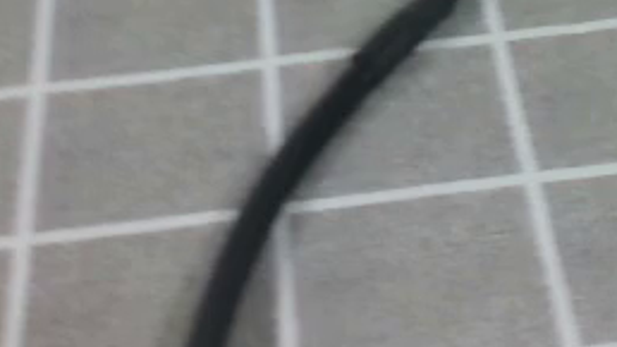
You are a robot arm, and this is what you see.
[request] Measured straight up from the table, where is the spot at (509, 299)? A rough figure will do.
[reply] approx. 0 mm
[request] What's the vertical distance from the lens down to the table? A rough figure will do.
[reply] approx. 218 mm
